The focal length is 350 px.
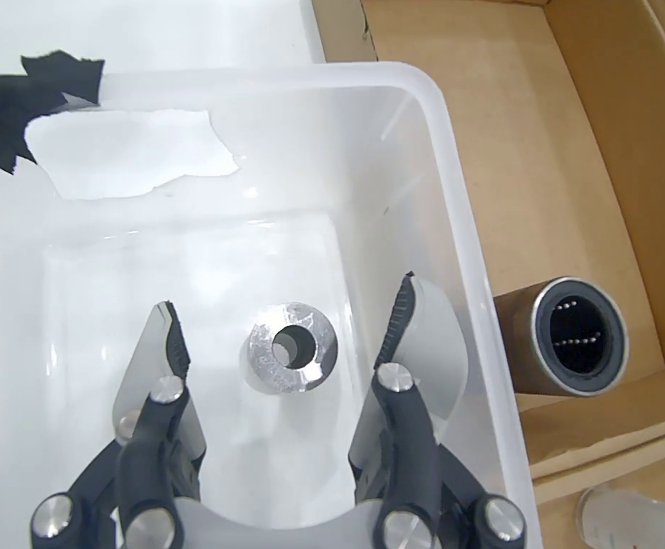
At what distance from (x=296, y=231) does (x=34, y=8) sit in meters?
0.23

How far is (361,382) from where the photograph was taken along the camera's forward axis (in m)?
0.19

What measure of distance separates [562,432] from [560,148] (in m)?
0.20

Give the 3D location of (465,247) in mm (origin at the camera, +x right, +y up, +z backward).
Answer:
(43, 8, -117)

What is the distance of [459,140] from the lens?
0.25 m

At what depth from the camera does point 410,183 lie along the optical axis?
13.8 cm

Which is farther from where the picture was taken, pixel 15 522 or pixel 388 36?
pixel 388 36

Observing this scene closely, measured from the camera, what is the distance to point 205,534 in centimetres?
5.2

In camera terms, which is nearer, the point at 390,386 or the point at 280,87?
the point at 390,386

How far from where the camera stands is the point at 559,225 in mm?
249

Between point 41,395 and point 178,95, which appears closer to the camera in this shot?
point 178,95

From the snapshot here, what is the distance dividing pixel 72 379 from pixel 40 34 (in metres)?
0.22

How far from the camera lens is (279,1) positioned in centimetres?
24.8

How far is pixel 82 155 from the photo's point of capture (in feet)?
0.40

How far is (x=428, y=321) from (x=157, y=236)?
0.16 metres

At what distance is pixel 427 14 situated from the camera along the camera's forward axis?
0.882 feet

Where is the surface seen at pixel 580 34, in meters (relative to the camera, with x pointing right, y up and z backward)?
(0.192, 0.186, -0.279)
